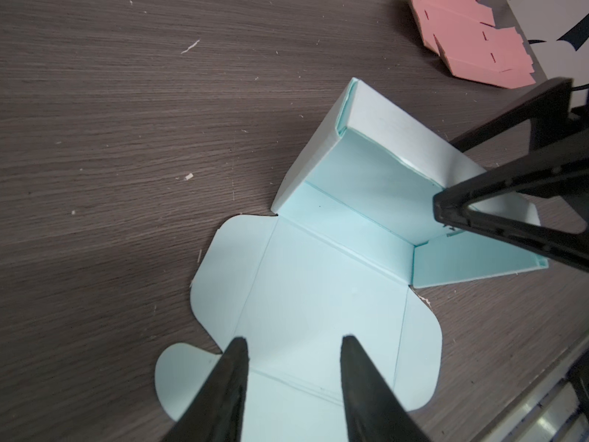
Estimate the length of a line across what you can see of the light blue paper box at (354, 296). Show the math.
Physical span ≈ 20.2 cm
Edge pixels: (264, 216), (438, 372)
Span in the image = √((438 - 264)² + (372 - 216)²) = 234 px
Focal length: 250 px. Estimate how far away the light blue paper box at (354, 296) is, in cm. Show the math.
Distance from the camera = focal length · physical span / span in the image = 250 · 20.2 / 234 = 21.6 cm
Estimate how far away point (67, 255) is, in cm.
15.0
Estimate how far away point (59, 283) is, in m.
0.145
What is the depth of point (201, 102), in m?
0.209
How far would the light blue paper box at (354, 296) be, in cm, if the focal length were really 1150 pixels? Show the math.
Distance from the camera = focal length · physical span / span in the image = 1150 · 20.2 / 234 = 99.3 cm
